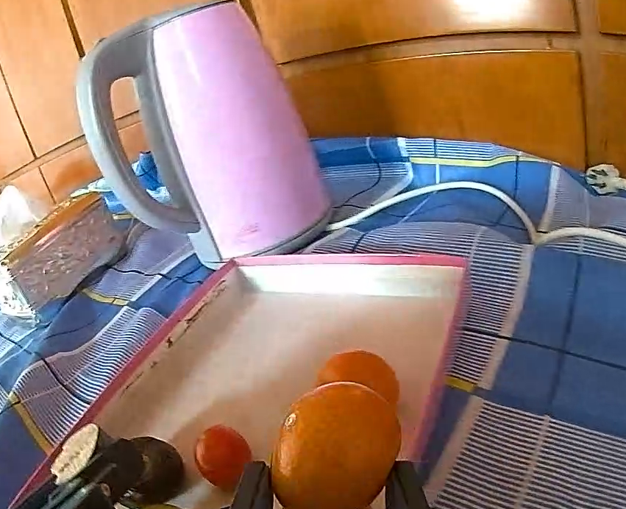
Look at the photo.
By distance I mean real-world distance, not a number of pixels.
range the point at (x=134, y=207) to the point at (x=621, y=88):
18.2 inches
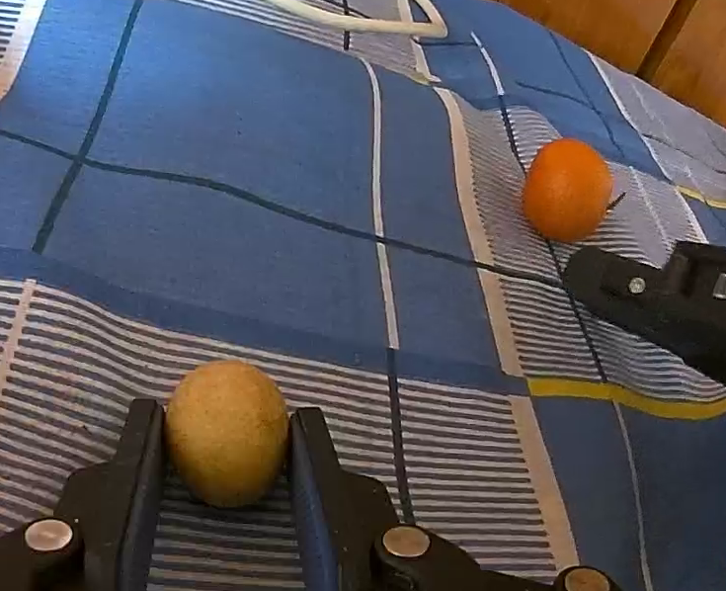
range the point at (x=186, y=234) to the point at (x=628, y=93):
14.4 inches
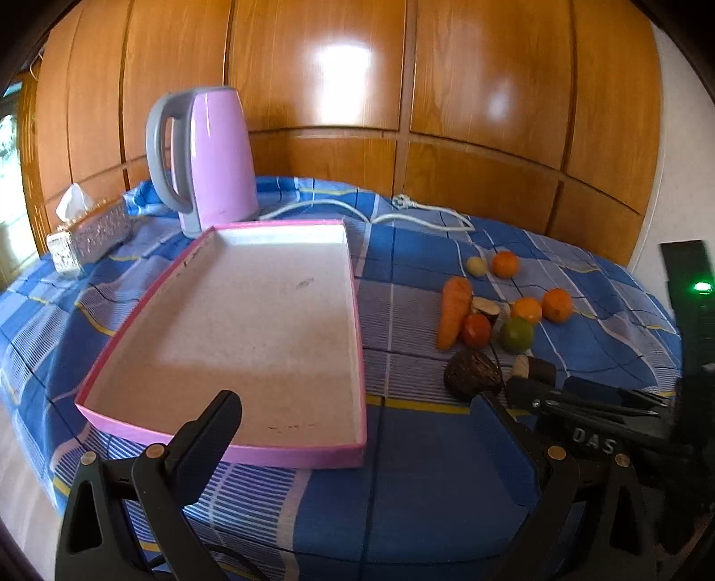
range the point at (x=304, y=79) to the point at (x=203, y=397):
22.8 inches
